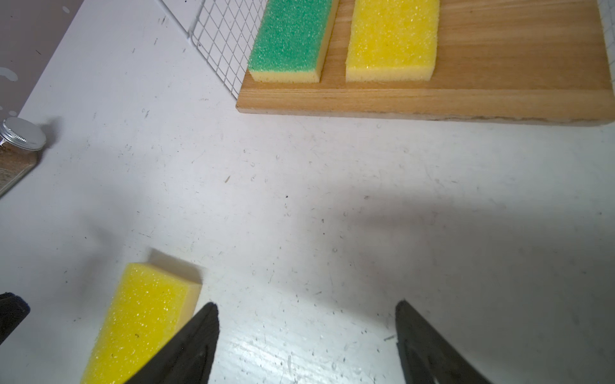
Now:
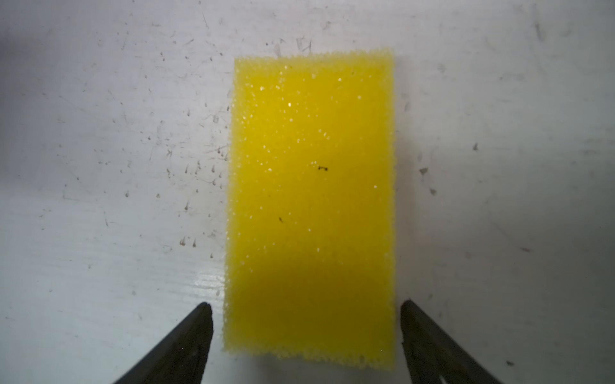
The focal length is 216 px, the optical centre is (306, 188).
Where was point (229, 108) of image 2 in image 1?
[344, 359]
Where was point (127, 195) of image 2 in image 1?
out of view
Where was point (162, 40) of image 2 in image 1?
[298, 285]
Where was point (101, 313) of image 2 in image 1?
out of view
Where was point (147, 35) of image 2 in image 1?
[287, 277]
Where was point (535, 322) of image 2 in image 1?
out of view
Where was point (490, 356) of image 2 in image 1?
out of view
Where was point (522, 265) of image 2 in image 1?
out of view
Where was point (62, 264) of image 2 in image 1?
out of view
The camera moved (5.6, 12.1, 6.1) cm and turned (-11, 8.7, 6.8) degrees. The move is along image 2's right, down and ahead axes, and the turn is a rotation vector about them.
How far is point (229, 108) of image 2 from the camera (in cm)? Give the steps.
Match in image 1: (344, 359)
Lens distortion: small, but non-square pixels can throw off triangulation
Depth ≈ 11.6 cm
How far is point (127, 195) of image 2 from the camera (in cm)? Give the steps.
Match in image 1: out of view, so can't triangulate
Depth ≈ 12.0 cm
